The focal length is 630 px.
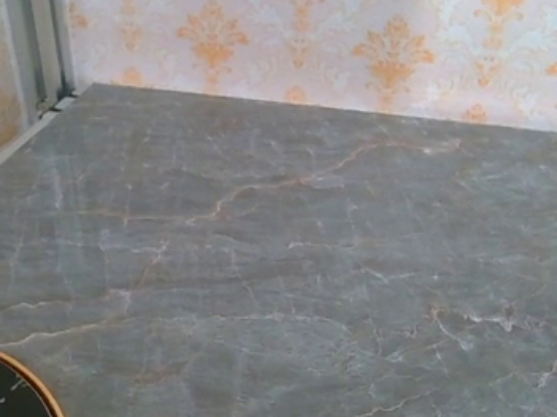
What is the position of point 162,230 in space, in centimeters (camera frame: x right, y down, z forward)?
(-6.3, 1.2, 33.5)

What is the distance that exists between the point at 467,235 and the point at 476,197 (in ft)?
0.14

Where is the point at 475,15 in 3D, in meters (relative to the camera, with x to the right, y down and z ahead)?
(0.141, -0.139, 0.454)

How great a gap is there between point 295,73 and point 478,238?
22.5 centimetres

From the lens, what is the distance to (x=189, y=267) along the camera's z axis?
12.15 inches

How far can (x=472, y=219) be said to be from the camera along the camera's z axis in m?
0.35

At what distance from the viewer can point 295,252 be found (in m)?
0.32

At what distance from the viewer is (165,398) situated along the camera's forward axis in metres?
0.24

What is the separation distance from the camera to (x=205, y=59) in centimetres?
51.2

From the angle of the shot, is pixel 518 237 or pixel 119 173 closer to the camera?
pixel 518 237

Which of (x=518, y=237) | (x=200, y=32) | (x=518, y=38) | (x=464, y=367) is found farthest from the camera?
(x=200, y=32)

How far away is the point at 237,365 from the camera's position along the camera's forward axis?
25.6 centimetres

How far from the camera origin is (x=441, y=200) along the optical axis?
0.37 meters

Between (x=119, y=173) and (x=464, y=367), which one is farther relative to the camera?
(x=119, y=173)

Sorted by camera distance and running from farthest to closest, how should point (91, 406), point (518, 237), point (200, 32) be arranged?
1. point (200, 32)
2. point (518, 237)
3. point (91, 406)

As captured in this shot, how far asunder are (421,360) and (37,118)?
0.40 metres

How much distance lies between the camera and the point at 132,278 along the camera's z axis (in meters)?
0.30

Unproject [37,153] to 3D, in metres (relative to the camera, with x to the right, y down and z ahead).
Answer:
(-0.157, -0.036, 0.401)

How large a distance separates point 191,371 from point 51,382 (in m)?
0.06

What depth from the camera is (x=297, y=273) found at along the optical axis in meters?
0.31

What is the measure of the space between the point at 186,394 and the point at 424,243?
0.16 meters

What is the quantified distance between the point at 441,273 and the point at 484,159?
0.14 m

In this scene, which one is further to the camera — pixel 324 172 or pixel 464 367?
pixel 324 172
